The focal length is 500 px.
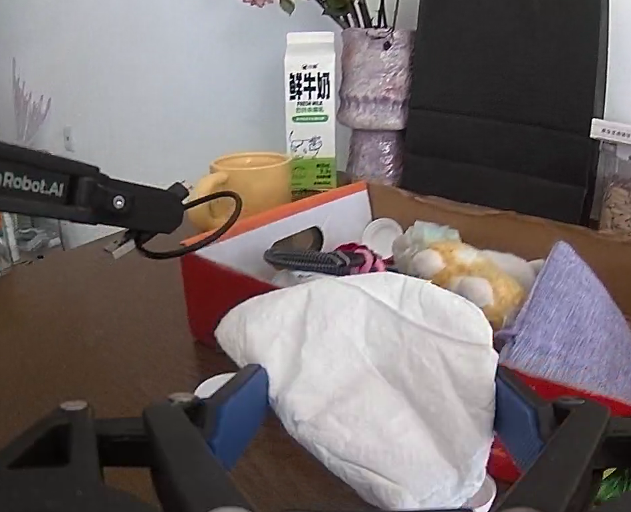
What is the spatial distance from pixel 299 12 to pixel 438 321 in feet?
2.75

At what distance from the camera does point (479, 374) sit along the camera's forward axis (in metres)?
0.13

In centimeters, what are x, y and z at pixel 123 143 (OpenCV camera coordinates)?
(-56.3, -32.0, 134.2)

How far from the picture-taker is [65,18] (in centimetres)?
141.8

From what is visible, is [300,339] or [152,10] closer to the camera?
[300,339]

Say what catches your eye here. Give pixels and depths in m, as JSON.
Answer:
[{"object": "white crumpled tissue", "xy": [376, 370], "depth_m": 0.142}]

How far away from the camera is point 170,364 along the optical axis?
1.061 ft

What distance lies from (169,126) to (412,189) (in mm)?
741

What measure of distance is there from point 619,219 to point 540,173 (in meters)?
0.11

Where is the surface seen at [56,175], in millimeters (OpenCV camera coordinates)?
(-71, -22, 121)

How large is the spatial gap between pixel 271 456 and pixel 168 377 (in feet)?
0.33

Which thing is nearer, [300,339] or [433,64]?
[300,339]

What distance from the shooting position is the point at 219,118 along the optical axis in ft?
3.45

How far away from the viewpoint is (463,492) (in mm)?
114

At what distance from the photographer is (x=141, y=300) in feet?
1.35

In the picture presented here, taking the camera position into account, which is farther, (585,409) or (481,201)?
(481,201)

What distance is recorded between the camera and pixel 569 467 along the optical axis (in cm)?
6.4

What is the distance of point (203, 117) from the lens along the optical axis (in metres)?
1.08
